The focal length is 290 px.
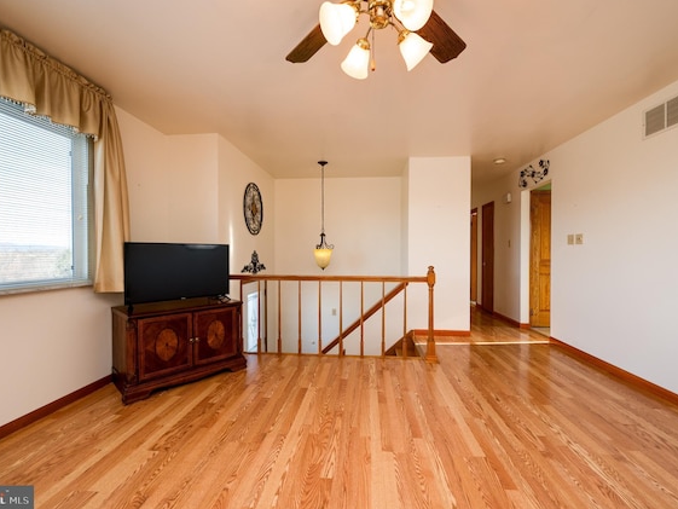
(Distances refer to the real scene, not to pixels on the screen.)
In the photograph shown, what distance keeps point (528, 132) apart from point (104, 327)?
447cm

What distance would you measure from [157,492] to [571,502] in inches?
74.3

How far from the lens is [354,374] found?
2.69 m

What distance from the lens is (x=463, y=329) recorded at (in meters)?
3.95

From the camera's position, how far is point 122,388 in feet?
7.31

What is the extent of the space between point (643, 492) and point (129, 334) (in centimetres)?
315

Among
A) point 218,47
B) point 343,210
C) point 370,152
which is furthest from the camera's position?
point 343,210

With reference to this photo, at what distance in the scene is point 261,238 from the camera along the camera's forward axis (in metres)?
4.69

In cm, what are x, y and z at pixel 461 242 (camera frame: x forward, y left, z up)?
(394, -164, 16)

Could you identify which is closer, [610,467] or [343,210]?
[610,467]

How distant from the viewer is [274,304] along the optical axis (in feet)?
17.2

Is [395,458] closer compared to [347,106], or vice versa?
[395,458]

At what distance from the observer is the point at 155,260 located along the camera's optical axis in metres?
2.37

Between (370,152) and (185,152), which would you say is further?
(370,152)

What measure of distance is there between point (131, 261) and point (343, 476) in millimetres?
2097

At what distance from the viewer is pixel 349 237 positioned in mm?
5307

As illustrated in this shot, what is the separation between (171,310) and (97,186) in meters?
1.10

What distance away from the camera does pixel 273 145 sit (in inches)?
141

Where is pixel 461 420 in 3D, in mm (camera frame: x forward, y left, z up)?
(1962, -818, -1112)

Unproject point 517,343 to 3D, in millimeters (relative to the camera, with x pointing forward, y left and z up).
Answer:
(3675, -2241, -1123)

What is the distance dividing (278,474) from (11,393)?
5.80 ft

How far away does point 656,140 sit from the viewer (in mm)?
2395

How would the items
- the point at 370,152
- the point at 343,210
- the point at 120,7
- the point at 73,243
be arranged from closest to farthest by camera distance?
1. the point at 120,7
2. the point at 73,243
3. the point at 370,152
4. the point at 343,210
